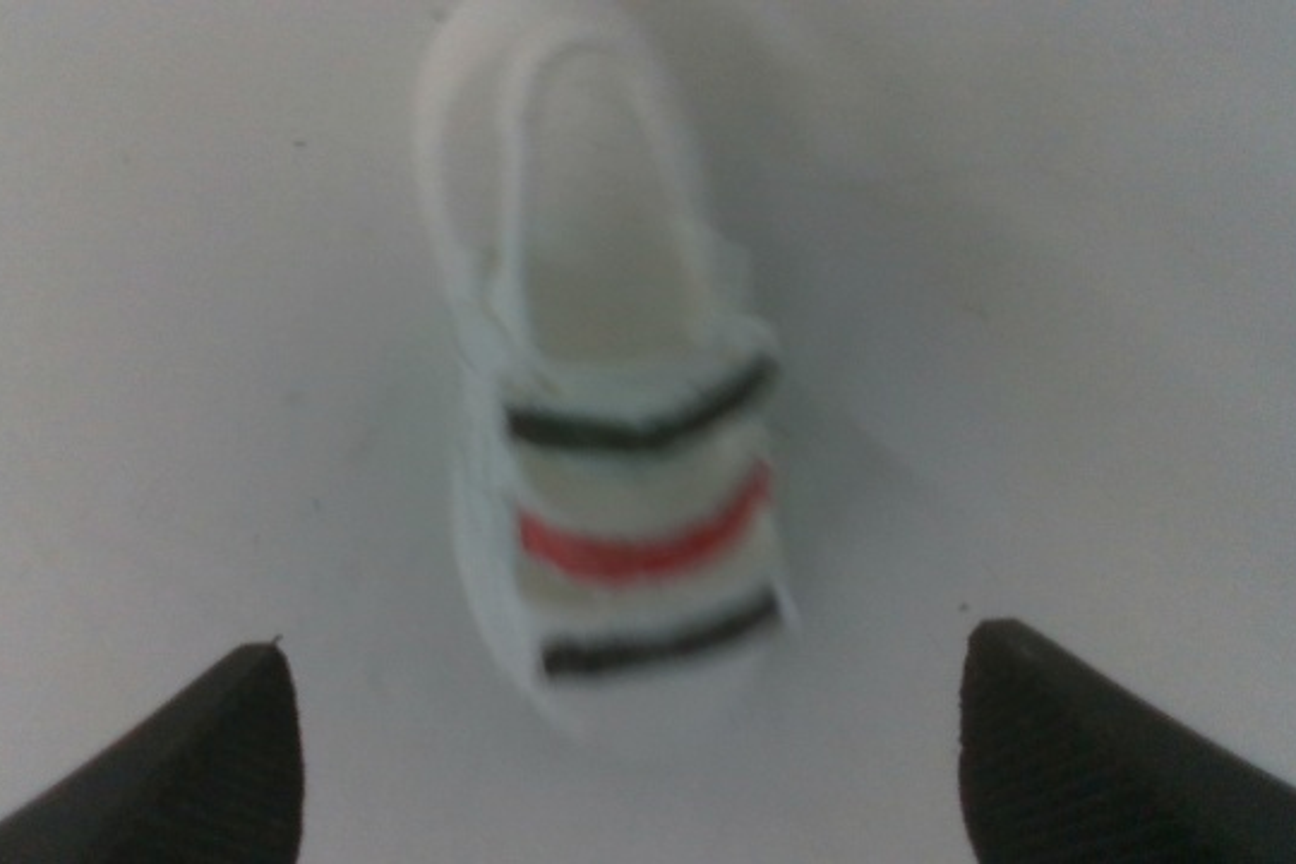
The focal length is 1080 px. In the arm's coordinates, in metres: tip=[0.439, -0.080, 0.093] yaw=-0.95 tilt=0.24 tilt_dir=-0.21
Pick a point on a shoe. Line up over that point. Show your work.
Shoe: pixel (610, 409)
Going straight down, the gripper lands at: (566, 537)
Gap right in the picture: about 0.008 m
Gap up in the picture: about 0.020 m
Picture right, in the arm's axes = (cos(yaw), sin(yaw)) = (cos(-0.95), sin(-0.95)) = (0.582, -0.813)
Picture up, in the arm's axes = (-sin(yaw), cos(yaw)) = (0.813, 0.582)
Move = gap right * picture right + gap up * picture up = 0.008 * (0.582, -0.813) + 0.020 * (0.813, 0.582) = (0.021, 0.005) m
New position = tip + move = (0.439, -0.080) + (0.021, 0.005) = (0.460, -0.075) m
Length of the move = sqrt(0.021^2 + 0.005^2) = 0.022 m
Lined up before moving (within 0.02 m)? 0.022 >= 0.02, so no
